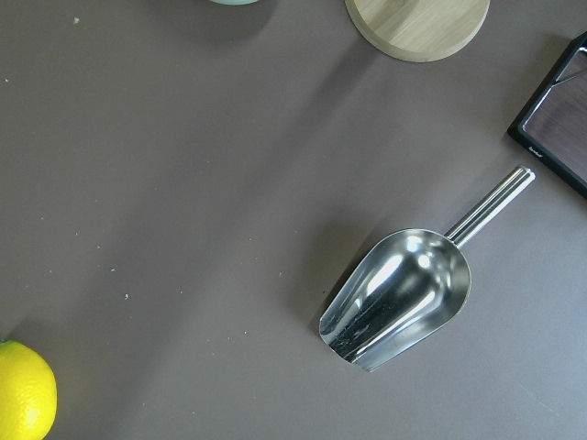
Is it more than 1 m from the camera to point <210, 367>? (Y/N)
N
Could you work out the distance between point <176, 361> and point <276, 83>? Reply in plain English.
It comes to 0.277 m.
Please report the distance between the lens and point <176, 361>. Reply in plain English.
Maybe 0.391 m.
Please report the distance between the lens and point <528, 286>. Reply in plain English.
Close to 0.430 m.
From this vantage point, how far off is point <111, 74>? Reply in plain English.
I'd say 0.390 m.
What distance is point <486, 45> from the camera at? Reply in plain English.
Roughly 0.431 m.
